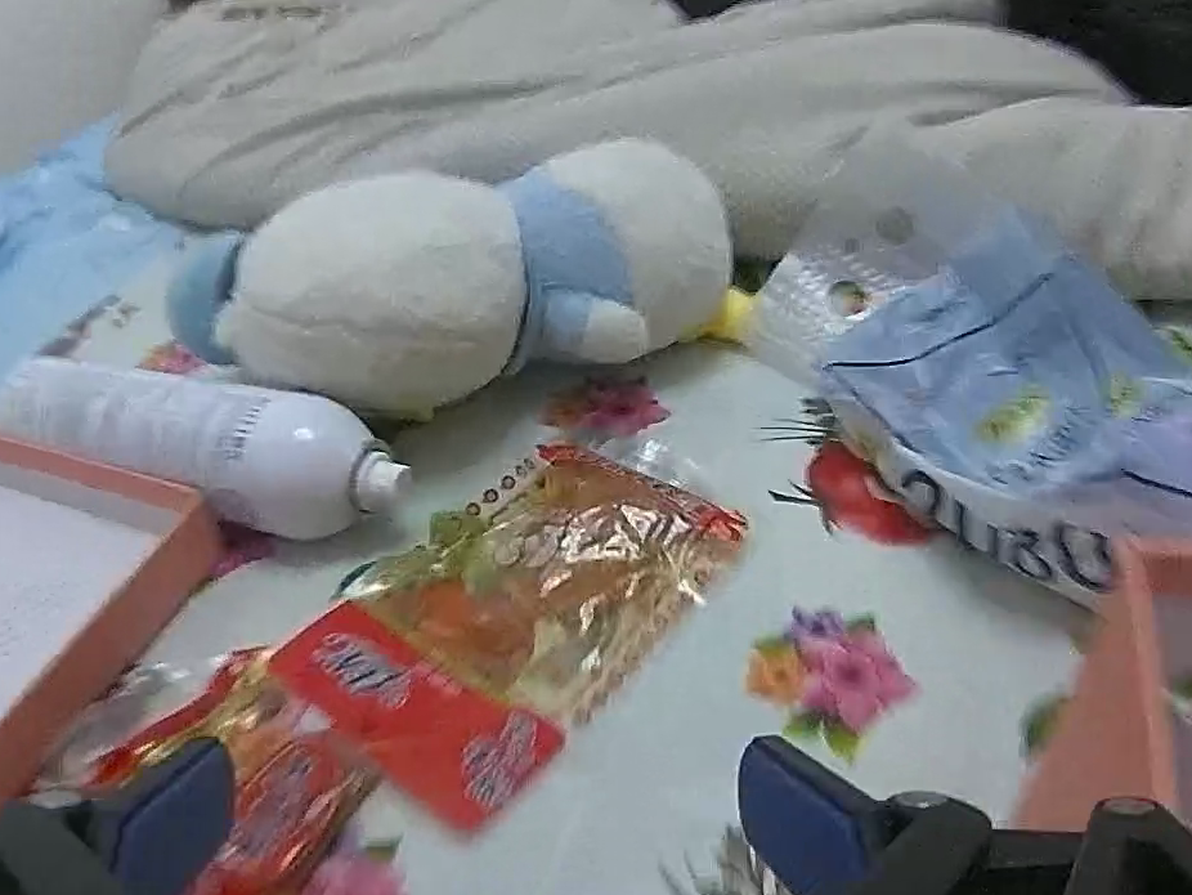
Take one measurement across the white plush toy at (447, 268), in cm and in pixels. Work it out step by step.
Actual span ≈ 9.6 cm
Edges: (431, 174), (470, 393)
Span in pixels = sqrt((470 - 431)^2 + (393 - 174)^2) = 222 px
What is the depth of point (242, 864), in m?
0.273
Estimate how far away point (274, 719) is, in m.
0.315
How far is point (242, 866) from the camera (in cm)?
27.3
